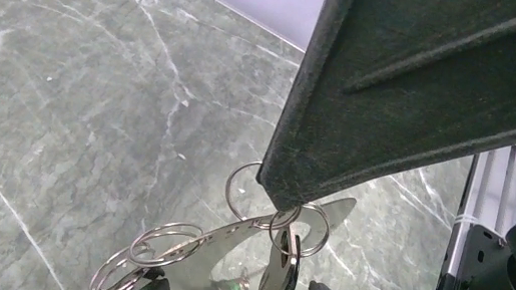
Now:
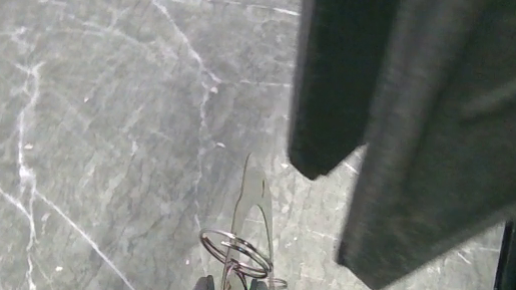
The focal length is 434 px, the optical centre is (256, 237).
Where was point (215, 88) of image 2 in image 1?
[187, 102]
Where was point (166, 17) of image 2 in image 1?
[151, 24]
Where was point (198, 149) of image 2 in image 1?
[158, 155]
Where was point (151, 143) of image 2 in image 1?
[110, 138]
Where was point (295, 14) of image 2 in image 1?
[275, 55]
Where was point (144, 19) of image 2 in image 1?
[128, 19]
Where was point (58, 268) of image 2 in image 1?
out of view
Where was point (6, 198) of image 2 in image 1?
out of view
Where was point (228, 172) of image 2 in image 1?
[185, 184]
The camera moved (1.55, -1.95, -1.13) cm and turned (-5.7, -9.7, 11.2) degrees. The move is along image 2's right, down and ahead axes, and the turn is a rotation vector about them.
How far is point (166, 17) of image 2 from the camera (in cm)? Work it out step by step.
Match in image 1: (151, 24)
Lens distortion: small
With the camera's turn undone = (151, 24) rotated by (5.7, 9.7, -11.2) degrees = (179, -5)
Shift in y = -5 - 17 = -22 px
Pixels from centre = -5 - 237 = -242 px
Depth = (focal length * move down - pixels from centre * move ahead) / shift = (434 * (-1.95) - (-242) * (-1.13)) / (-22) = (-846.3 - 273.46) / (-22) = -1119.76 / (-22) = 50.9 cm
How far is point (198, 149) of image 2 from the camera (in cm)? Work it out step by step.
Match in image 1: (158, 155)
Lens distortion: small
With the camera's turn undone = (158, 155) rotated by (5.7, 9.7, -11.2) degrees = (213, 126)
Shift in y = 126 - 149 = -23 px
Pixels from centre = 126 - 237 = -111 px
Depth = (focal length * move down - pixels from centre * move ahead) / shift = (434 * (-1.95) - (-111) * (-1.13)) / (-23) = (-846.3 - 125.43) / (-23) = -971.73 / (-23) = 42.2 cm
